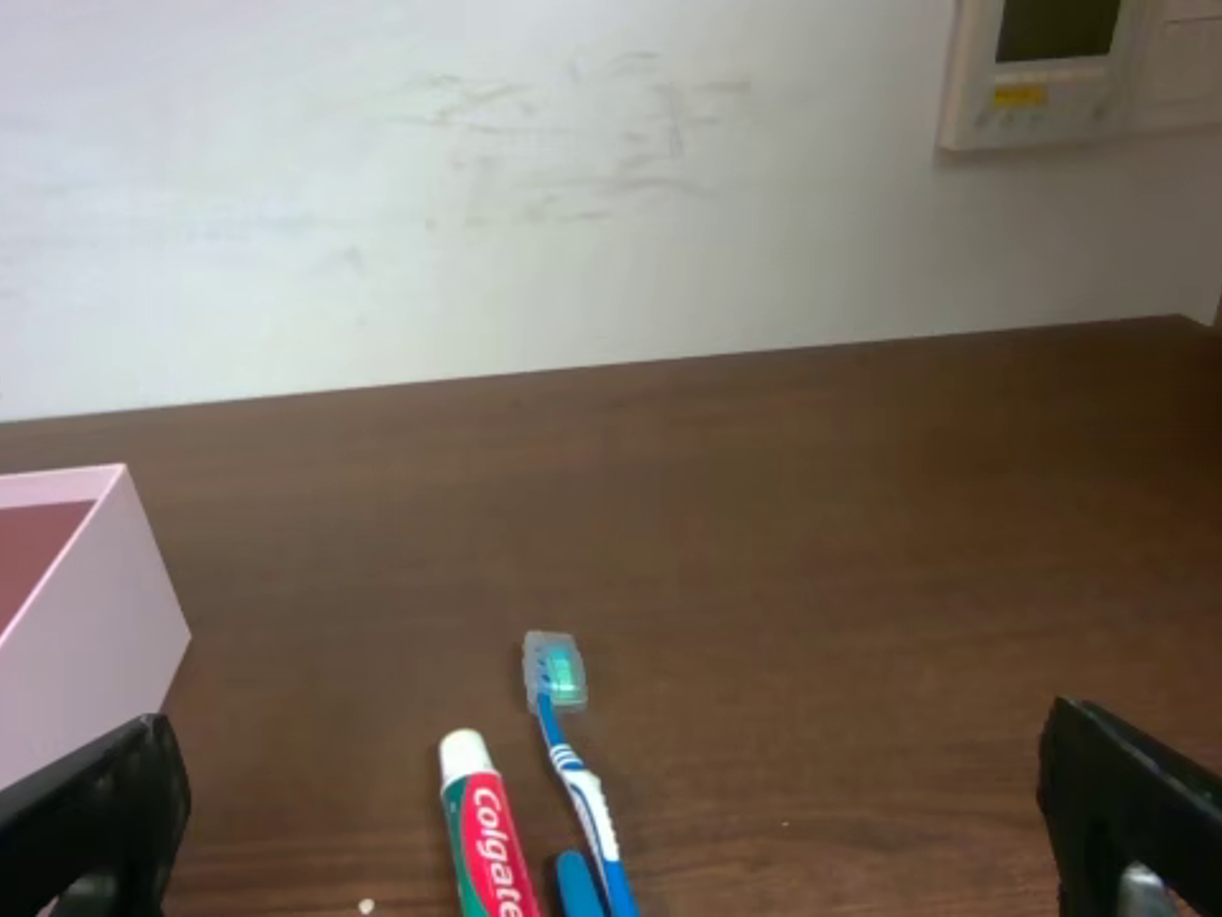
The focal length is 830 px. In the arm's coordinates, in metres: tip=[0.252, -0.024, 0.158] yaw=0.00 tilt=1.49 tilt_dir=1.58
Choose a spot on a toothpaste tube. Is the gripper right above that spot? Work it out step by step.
Toothpaste tube: at (490, 862)
Spot straight below the gripper: below the image
Error right in the image ≈ -0.036 m
Error up in the image ≈ 0.092 m
Image right, in the arm's axes = (cos(yaw), sin(yaw)) = (cos(0.00), sin(0.00)) = (1.000, 0.000)
Image up, in the arm's axes = (-sin(yaw), cos(yaw)) = (0.000, 1.000)
Move = error right × image right + error up × image up = -0.036 × (1.000, 0.000) + 0.092 × (0.000, 1.000) = (-0.036, 0.092) m
Target = tip + move = (0.252, -0.024) + (-0.036, 0.092) = (0.216, 0.068) m
Distance to move = √((-0.036)² + 0.092²) = 0.099 m
Lined up (within 0.02 m)? 0.099 ≥ 0.02, so no
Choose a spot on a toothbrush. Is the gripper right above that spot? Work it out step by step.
Toothbrush: at (556, 686)
Spot straight below the gripper: below the image
Error right in the image ≈ -0.019 m
Error up in the image ≈ 0.172 m
Image right, in the arm's axes = (cos(yaw), sin(yaw)) = (cos(0.00), sin(0.00)) = (1.000, 0.000)
Image up, in the arm's axes = (-sin(yaw), cos(yaw)) = (0.000, 1.000)
Move = error right × image right + error up × image up = -0.019 × (1.000, 0.000) + 0.172 × (0.000, 1.000) = (-0.019, 0.172) m
Target = tip + move = (0.252, -0.024) + (-0.019, 0.172) = (0.233, 0.148) m
Distance to move = √((-0.019)² + 0.172²) = 0.173 m
Lined up (within 0.02 m)? 0.173 ≥ 0.02, so no
